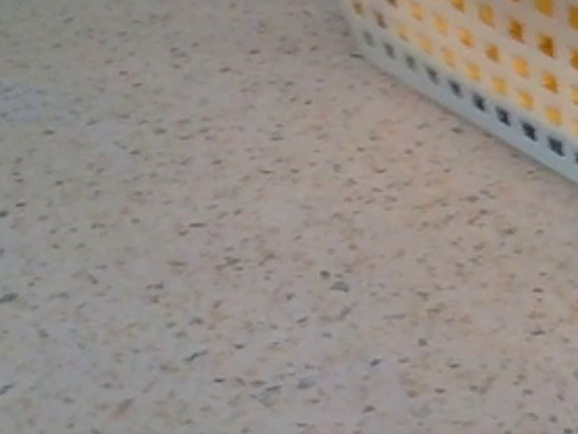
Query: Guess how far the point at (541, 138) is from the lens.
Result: 249 mm.
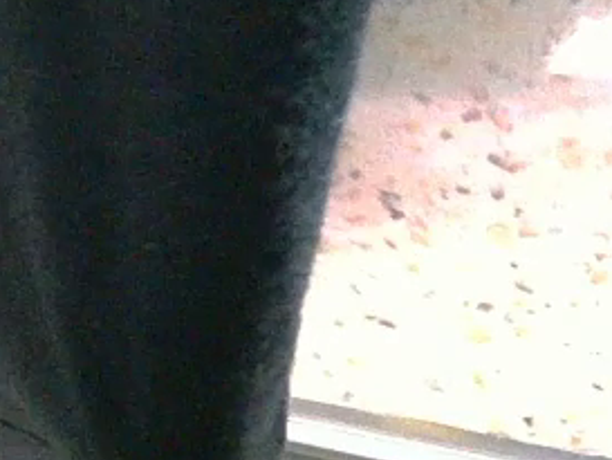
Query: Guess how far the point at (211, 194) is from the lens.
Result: 128 mm.
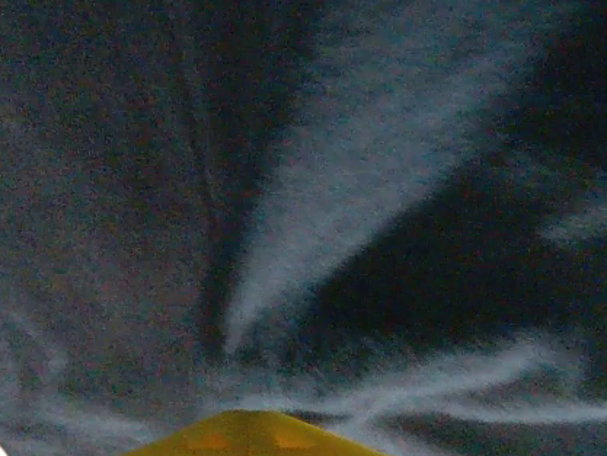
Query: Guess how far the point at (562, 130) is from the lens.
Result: 73 mm.
